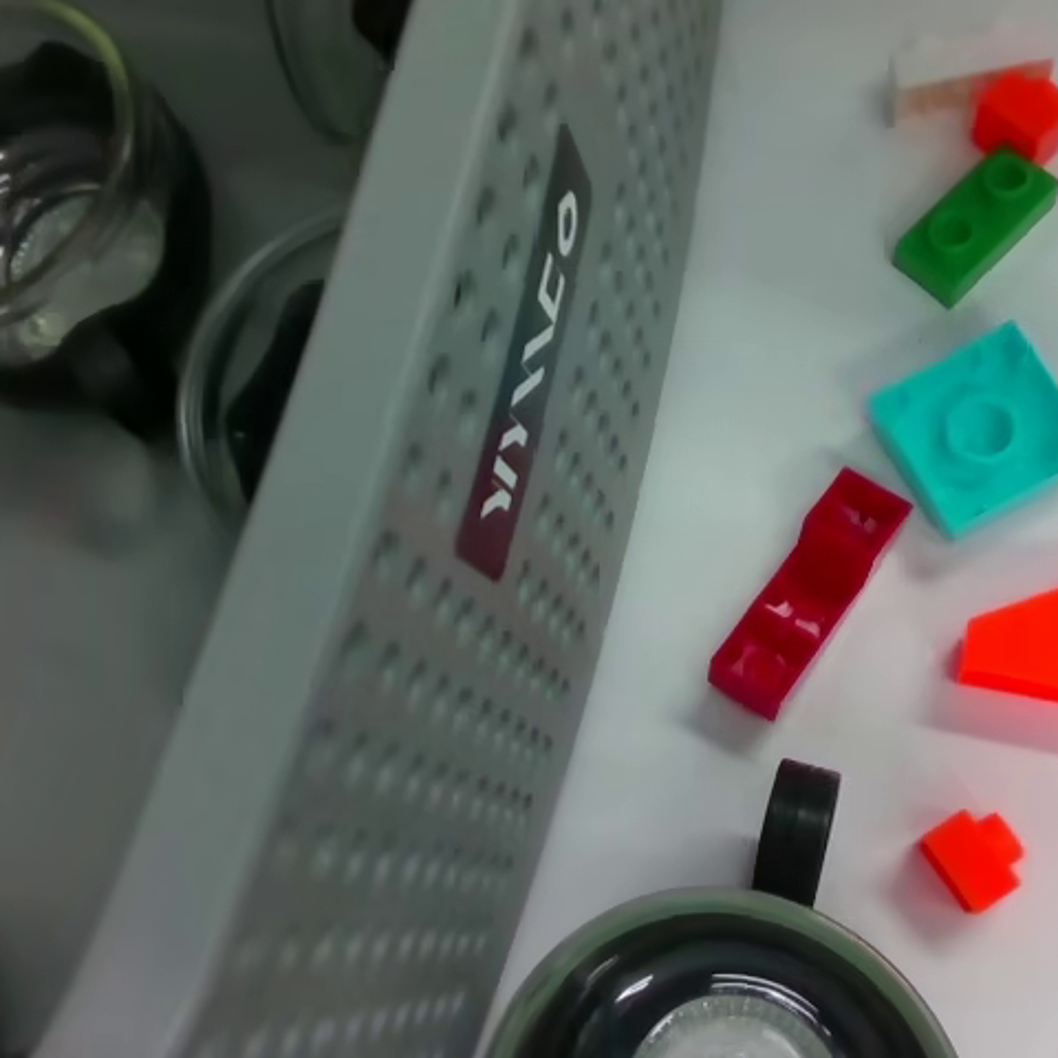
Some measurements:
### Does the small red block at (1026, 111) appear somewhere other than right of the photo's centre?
No

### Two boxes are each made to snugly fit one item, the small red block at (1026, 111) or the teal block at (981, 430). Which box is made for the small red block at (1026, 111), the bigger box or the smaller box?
The smaller box

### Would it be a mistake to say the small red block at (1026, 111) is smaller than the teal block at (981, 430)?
No

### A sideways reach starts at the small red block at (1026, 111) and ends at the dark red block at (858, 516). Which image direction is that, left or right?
Left

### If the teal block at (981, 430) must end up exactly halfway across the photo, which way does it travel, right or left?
Left

